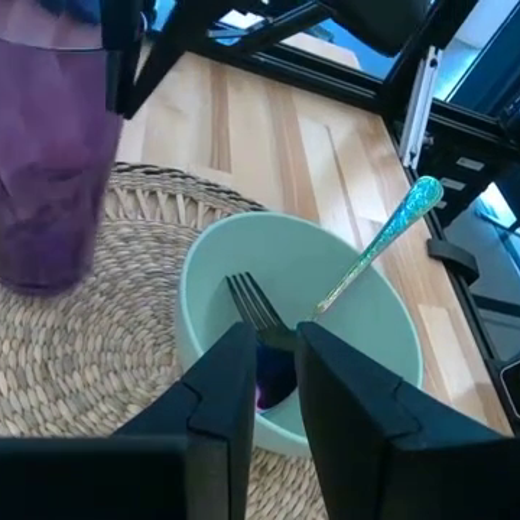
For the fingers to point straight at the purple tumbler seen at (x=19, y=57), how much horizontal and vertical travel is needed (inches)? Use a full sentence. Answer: The alignment correction needed for the purple tumbler seen at (x=19, y=57) in the gripper's own frame is 3.5in to the left and 2.7in up.
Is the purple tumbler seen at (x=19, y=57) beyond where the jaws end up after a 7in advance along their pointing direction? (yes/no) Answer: no
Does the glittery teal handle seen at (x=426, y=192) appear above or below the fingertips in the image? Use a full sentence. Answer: In the image, the glittery teal handle seen at (x=426, y=192) is above the fingertips.
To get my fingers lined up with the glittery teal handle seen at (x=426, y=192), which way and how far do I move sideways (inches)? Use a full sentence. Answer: Centering the tool tip on the glittery teal handle seen at (x=426, y=192) calls for a sideways translation of 4.7in to the right.
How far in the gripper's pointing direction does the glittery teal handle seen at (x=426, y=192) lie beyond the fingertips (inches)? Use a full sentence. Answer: Along where the gripper points, the separation between its tips and the glittery teal handle seen at (x=426, y=192) is 8.7in.
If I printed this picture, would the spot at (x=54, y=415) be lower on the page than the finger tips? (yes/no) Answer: Yes.
